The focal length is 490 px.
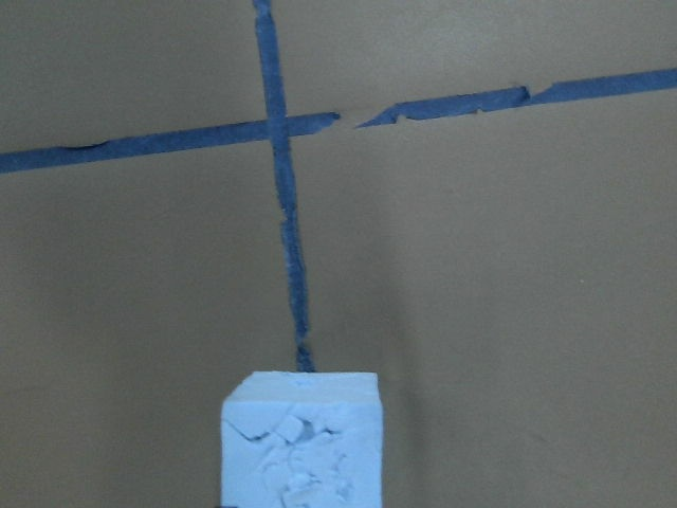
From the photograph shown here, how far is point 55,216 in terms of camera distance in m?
0.251

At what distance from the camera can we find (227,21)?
0.827 ft

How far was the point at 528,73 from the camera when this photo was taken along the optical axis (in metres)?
0.247

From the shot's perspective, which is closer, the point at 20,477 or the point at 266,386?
the point at 266,386

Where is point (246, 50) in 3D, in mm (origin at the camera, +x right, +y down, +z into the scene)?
(-48, -104, 251)

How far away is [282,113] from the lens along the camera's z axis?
0.818ft

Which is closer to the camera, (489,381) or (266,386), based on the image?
(266,386)

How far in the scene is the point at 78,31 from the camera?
0.255 meters

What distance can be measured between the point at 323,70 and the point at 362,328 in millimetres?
132

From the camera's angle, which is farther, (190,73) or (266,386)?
(190,73)

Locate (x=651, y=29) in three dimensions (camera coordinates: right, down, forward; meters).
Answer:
(0.157, -0.113, 0.246)

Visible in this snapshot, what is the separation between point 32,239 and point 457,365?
0.738 ft

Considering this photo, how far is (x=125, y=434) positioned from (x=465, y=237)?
0.645 feet

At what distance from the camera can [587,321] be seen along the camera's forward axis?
240 mm

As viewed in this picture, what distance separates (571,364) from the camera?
23.9 centimetres

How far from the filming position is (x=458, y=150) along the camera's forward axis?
0.246m

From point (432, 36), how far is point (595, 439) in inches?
8.49

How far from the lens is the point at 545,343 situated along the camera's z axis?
24.0cm

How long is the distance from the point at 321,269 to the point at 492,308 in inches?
3.43

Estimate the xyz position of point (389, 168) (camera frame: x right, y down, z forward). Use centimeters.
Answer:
(2.5, -4.2, 24.7)

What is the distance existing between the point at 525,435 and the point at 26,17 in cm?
33.4
